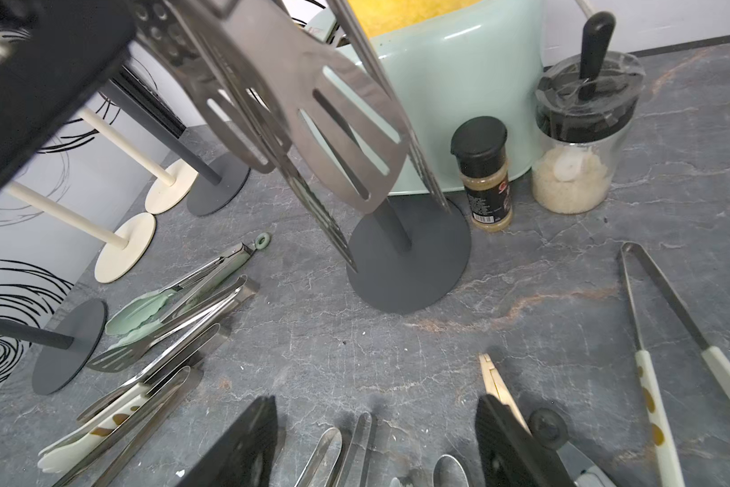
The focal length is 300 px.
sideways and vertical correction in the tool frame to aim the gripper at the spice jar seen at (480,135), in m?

0.078 right; 0.052 up

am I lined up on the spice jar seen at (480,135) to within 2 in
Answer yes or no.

no

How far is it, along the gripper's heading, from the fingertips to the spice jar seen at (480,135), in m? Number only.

0.173

